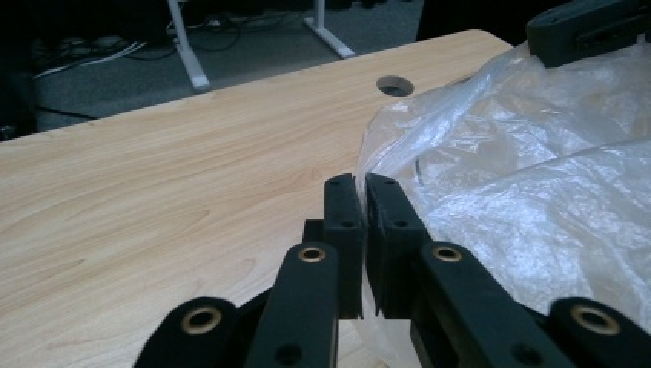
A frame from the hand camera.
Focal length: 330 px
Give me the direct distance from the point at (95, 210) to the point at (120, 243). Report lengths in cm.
4.5 cm
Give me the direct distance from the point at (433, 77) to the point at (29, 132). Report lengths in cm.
147.9 cm
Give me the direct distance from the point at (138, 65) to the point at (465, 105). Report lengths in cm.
180.5 cm
